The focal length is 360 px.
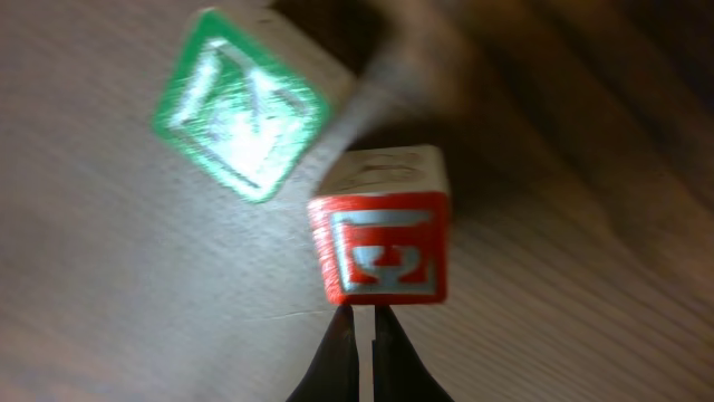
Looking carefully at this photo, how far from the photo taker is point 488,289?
11.8cm

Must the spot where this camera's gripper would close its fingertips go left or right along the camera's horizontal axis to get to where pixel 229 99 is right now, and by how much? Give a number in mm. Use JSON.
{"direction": "left", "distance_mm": 24}

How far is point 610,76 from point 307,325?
122 mm

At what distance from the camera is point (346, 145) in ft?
0.338

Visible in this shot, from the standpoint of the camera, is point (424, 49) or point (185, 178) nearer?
point (424, 49)

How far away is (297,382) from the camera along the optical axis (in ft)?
0.504

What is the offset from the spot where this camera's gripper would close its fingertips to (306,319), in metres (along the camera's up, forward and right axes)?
(-0.011, 0.041, -0.018)

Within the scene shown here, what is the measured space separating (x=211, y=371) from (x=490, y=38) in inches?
6.53

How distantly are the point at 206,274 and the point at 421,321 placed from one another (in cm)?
8.0

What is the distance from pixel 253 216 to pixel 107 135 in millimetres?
52

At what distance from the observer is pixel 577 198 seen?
0.328ft

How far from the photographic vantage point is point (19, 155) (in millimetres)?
122

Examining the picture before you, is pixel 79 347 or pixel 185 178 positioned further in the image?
pixel 79 347

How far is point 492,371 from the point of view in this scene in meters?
0.134

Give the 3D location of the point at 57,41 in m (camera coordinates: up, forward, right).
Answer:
(0.045, 0.102, -0.084)

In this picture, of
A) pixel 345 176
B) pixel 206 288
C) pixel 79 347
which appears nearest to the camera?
pixel 345 176

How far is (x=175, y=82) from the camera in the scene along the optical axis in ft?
0.231

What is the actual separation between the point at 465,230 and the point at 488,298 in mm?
28

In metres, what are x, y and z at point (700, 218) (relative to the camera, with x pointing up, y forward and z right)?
(-0.005, 0.097, 0.094)

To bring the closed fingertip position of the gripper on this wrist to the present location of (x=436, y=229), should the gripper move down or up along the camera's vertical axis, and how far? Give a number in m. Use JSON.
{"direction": "up", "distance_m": 0.028}

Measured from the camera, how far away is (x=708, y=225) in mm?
98

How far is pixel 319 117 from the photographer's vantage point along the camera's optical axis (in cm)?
7.0

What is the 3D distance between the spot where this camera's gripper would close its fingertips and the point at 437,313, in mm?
43

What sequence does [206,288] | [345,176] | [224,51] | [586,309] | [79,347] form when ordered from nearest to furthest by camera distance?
[224,51], [345,176], [586,309], [206,288], [79,347]

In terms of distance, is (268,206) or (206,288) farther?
(206,288)

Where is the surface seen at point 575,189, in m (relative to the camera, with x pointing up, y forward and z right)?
(0.003, 0.099, 0.061)
